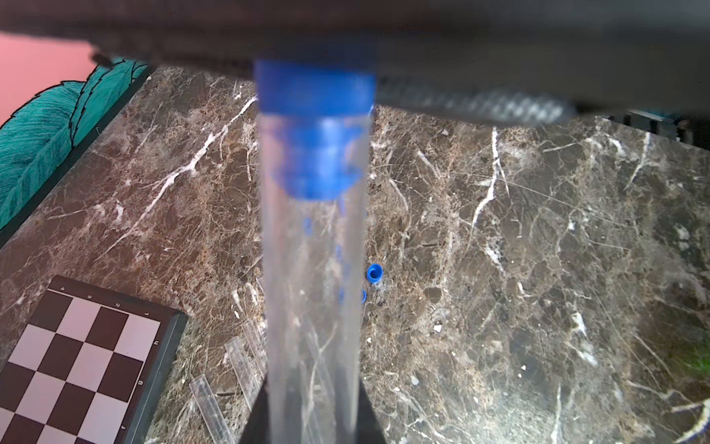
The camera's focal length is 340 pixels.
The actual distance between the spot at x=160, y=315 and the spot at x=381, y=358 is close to 21.7 cm.
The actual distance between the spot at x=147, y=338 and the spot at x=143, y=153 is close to 22.7 cm.
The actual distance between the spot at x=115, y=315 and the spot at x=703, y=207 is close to 63.1 cm.
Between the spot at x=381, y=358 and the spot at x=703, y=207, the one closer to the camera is the spot at x=381, y=358.
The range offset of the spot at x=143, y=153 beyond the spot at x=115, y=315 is 9.8 cm.
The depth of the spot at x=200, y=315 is 34.1 cm.
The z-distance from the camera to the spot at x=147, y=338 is 30.1 cm.
